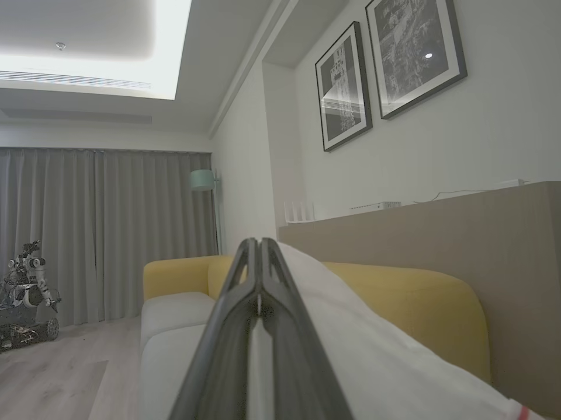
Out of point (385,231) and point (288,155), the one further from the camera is point (288,155).
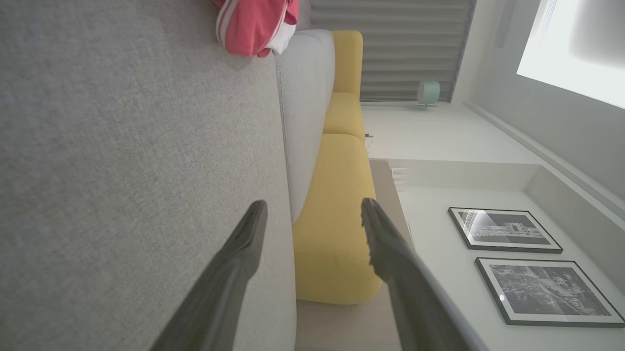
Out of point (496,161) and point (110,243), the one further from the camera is point (496,161).
